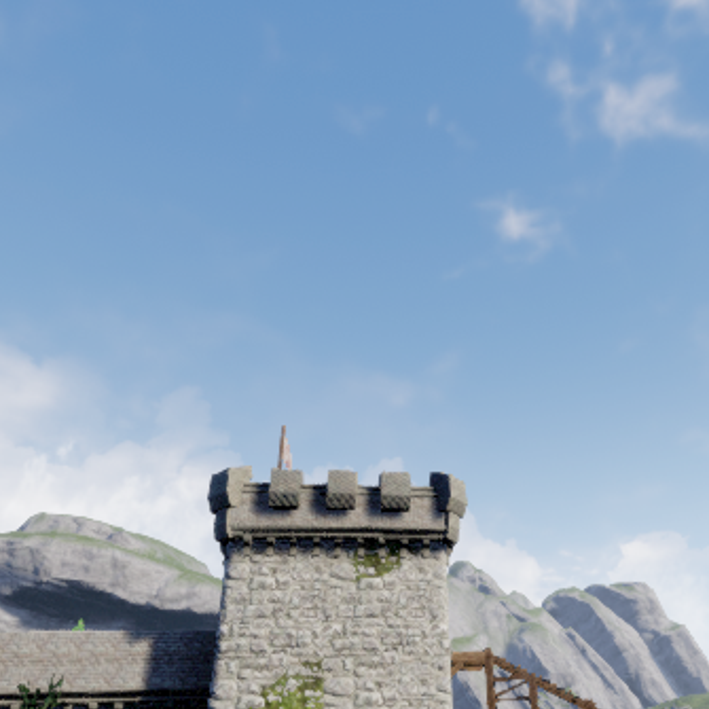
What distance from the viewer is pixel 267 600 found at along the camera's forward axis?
1146 inches

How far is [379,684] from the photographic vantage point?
2694 centimetres

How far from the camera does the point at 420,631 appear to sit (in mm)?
28270

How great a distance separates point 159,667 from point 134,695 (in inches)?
55.6

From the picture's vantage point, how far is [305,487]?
31.9m

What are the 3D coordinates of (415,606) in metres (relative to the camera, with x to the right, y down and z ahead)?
(2.78, 11.57, 28.95)

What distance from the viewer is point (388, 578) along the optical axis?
97.5 ft

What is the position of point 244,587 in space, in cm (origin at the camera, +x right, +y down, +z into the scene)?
(-465, 1050, 2945)

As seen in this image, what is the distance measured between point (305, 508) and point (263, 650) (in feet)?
21.1

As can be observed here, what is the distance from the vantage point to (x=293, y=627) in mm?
28388

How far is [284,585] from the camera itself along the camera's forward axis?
96.8 feet

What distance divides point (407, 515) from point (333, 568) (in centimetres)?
416

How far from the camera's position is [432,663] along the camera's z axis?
27.5 metres

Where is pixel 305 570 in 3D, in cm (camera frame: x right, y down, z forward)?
(-206, 1001, 2993)

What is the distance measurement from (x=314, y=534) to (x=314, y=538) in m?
0.19

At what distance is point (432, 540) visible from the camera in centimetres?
3071

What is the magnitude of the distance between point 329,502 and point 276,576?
3991mm

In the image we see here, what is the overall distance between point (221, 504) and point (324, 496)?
4598 millimetres
